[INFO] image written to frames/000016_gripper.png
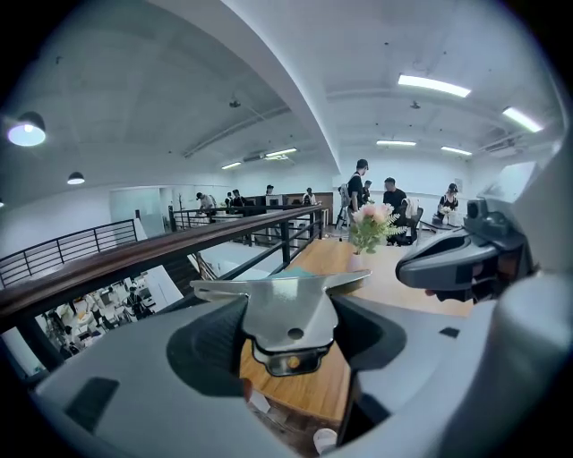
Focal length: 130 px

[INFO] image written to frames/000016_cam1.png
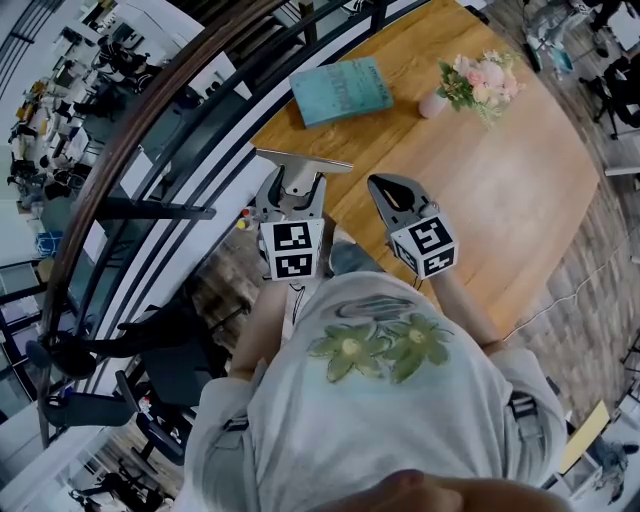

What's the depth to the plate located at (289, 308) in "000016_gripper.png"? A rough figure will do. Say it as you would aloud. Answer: Ten centimetres.
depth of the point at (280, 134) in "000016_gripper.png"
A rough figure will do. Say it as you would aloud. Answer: Three hundred seventy-seven centimetres.
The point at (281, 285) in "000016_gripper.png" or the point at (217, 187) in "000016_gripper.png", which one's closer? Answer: The point at (281, 285) in "000016_gripper.png".
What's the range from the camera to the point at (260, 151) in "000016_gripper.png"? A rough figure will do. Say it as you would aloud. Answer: Four hundred eighty-six centimetres.
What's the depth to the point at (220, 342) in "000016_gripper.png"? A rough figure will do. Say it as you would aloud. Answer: Seven centimetres.
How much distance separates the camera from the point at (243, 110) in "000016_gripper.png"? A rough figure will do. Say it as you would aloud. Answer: Two hundred fifty-three centimetres.
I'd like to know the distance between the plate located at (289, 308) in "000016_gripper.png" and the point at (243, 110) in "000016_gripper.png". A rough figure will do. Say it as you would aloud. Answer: Three hundred ninety-five centimetres.
